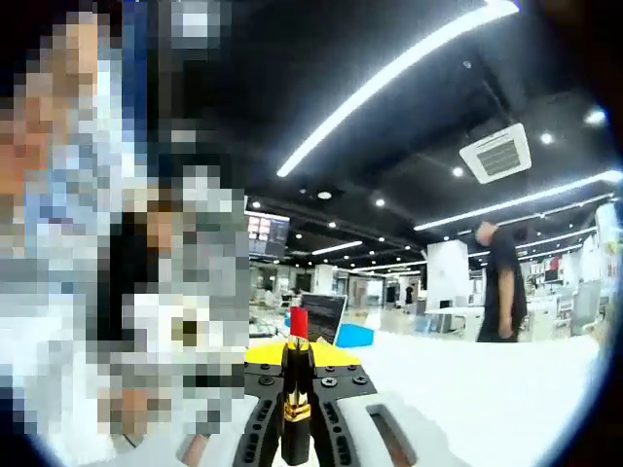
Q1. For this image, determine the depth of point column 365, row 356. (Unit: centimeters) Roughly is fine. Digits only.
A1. 68

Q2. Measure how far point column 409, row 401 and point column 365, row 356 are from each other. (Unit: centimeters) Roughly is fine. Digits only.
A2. 38

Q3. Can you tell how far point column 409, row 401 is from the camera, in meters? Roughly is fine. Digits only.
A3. 0.31

